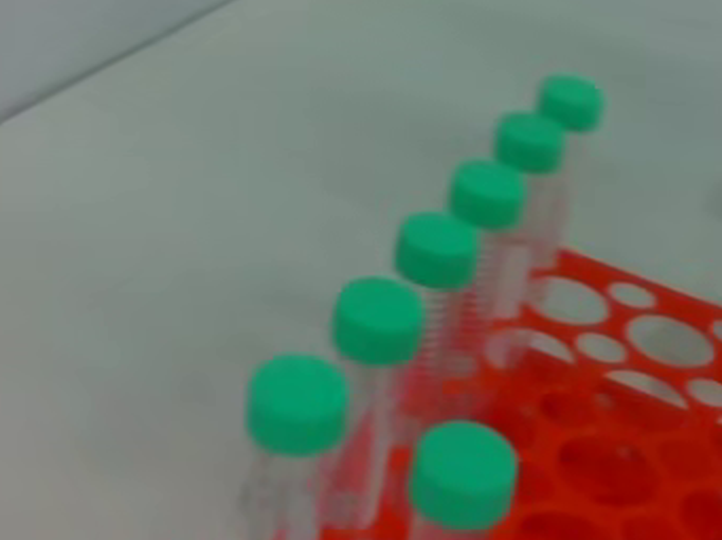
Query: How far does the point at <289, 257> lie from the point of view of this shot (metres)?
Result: About 0.506 m.
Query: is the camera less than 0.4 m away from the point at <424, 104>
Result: No.
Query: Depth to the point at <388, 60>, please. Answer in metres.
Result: About 0.666 m.
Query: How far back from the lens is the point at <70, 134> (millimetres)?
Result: About 557 mm.
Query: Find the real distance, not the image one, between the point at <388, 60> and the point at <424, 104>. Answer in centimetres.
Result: About 4.7 cm.
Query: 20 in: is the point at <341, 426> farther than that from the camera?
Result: No.
